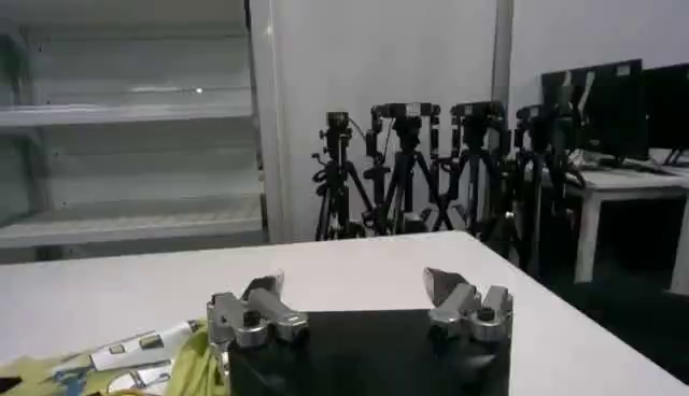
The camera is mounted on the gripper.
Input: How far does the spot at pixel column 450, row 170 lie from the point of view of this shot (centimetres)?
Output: approximately 148.2 centimetres
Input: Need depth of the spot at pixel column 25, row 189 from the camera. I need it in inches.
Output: approximately 52.5 inches
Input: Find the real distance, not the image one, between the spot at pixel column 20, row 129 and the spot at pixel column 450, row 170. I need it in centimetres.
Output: approximately 165.4 centimetres
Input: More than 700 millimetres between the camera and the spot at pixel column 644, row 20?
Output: yes
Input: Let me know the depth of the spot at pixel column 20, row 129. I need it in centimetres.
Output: approximately 131.1 centimetres
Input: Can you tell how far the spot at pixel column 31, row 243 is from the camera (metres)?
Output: approximately 1.087 metres
